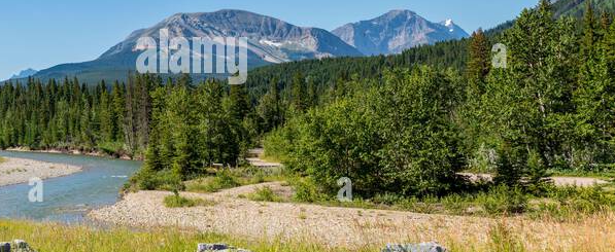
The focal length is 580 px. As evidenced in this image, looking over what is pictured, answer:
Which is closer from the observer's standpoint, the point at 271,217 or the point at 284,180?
the point at 271,217

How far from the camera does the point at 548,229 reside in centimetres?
1122

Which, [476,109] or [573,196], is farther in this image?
[476,109]

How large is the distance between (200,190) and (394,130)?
1643 centimetres

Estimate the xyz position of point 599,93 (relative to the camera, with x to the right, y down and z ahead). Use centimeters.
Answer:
(1802, -219, 4149)

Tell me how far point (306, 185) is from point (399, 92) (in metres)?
8.35

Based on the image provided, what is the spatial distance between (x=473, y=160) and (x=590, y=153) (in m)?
8.01

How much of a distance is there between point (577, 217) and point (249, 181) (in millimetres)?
28692

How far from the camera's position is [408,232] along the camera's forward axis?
2106cm

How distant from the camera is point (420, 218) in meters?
28.4

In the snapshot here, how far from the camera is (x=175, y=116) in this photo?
63.2 meters

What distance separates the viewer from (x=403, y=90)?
3825 centimetres

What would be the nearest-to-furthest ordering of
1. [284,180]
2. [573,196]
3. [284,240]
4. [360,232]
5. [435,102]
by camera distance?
[284,240]
[360,232]
[573,196]
[435,102]
[284,180]

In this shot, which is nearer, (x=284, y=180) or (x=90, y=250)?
(x=90, y=250)

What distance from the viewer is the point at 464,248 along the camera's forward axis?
33.3ft

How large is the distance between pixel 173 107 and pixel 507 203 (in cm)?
4436

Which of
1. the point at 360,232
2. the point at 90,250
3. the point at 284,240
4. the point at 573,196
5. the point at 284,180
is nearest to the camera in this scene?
the point at 90,250

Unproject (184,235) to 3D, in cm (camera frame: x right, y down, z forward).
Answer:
(-314, 277, 1446)

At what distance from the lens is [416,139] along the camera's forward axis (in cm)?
3432

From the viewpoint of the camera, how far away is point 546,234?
1150cm

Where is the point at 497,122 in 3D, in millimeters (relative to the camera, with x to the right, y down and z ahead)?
(13017, -285, 45034)

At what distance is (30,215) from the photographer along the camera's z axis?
103 feet

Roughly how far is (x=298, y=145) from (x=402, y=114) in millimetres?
7829
